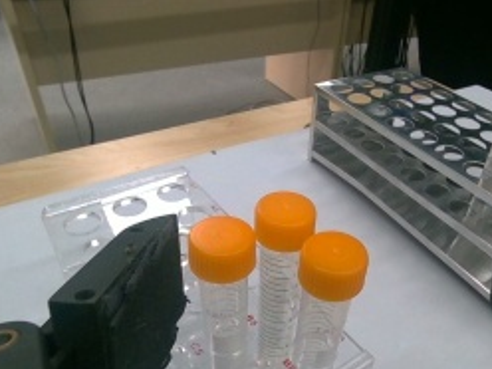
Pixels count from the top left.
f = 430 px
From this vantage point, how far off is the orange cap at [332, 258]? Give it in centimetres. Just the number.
12.7
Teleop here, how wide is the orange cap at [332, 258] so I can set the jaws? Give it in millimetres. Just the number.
19
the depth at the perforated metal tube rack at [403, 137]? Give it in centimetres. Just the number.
29.4
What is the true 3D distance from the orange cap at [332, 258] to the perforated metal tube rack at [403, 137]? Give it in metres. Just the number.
0.193
